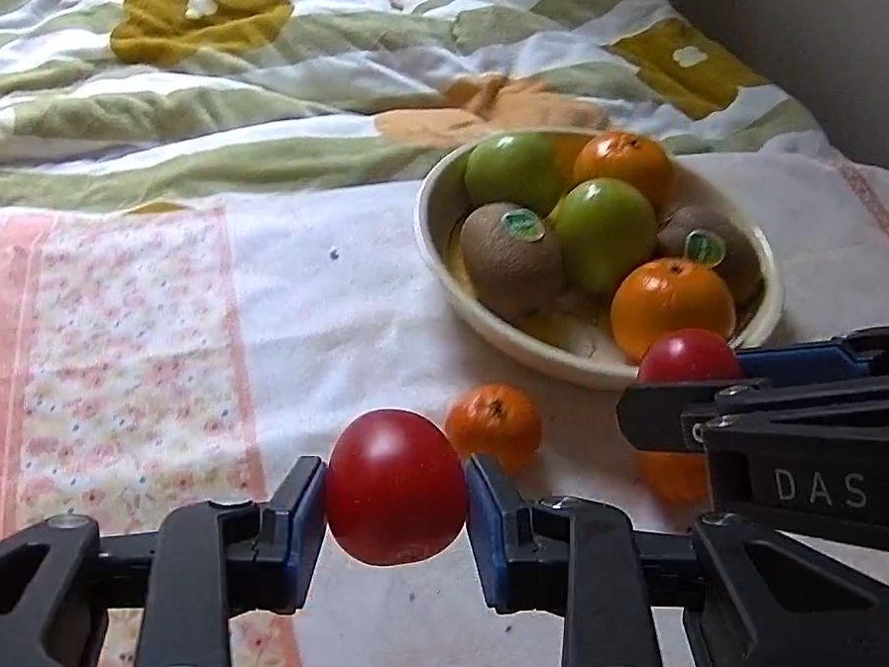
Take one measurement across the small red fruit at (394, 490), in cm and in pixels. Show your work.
Real size ~ 3.1 cm
Edges: (384, 409), (403, 563)
Size in pixels = sqrt((403 - 384)**2 + (563 - 409)**2) = 155 px
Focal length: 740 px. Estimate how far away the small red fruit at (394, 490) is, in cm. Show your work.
Depth = focal length * real size / size in pixels = 740 * 3.1 / 155 = 14.8 cm
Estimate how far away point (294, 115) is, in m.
0.848
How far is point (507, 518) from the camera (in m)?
0.112
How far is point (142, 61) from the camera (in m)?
0.912
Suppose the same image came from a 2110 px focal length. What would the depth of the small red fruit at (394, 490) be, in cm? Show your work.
Depth = focal length * real size / size in pixels = 2110 * 3.1 / 155 = 42.2 cm
